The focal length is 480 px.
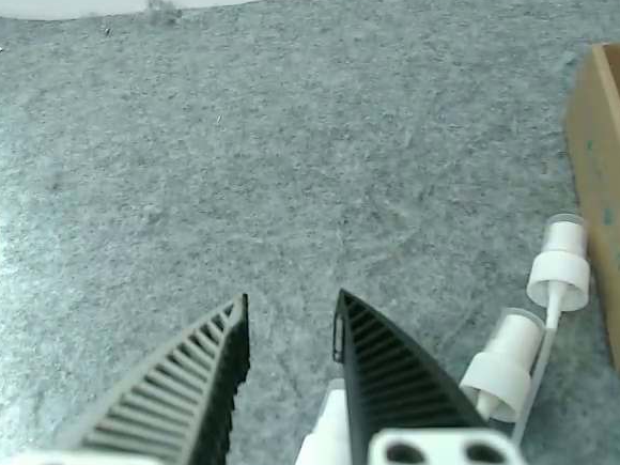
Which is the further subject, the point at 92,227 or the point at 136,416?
the point at 92,227

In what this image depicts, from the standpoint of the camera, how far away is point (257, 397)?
0.245 metres

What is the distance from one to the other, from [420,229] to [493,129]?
0.102 meters

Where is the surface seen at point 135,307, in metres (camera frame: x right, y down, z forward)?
(-0.103, 0.044, 0.284)

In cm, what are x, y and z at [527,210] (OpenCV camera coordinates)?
(13.2, -1.4, 29.5)

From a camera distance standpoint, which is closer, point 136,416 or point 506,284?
point 136,416

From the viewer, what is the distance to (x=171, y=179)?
34.5cm

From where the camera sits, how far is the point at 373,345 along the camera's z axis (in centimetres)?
10.6

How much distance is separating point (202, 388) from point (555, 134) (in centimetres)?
31.5

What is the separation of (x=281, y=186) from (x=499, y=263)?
0.480 feet

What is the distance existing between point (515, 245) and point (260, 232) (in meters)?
0.153

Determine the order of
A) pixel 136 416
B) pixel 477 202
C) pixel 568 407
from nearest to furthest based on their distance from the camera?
1. pixel 136 416
2. pixel 568 407
3. pixel 477 202

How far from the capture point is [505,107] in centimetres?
35.5

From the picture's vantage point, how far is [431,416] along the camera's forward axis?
87 mm

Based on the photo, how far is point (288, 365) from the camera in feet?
0.825

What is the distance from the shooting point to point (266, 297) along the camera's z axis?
0.278 metres

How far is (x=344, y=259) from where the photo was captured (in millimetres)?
288
